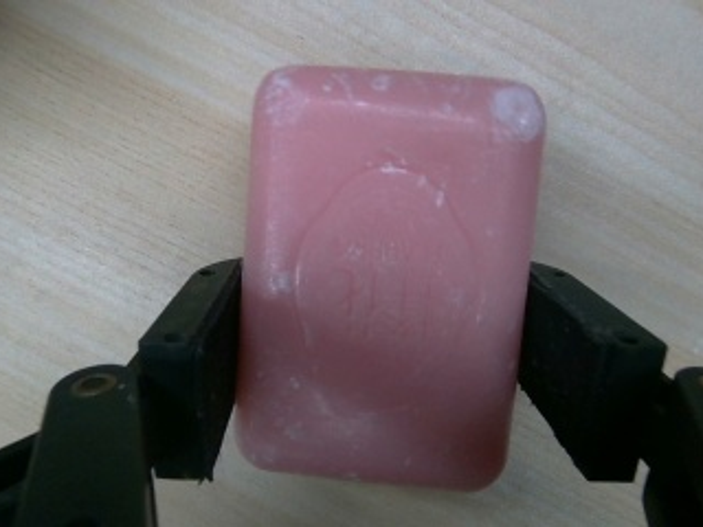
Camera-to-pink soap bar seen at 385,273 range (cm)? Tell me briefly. Estimated at 7.9 cm.
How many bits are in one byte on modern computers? Eight bits
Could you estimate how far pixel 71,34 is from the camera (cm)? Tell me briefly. That's 10.8 cm.
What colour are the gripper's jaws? Black
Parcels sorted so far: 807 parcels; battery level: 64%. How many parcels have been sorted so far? So far, 807 parcels have been sorted.
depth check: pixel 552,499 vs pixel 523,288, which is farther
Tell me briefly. Pixel 552,499 lies farther out.
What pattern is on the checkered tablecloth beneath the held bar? No tablecloth; it's a pale wood-grain surface
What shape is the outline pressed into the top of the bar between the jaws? Oval
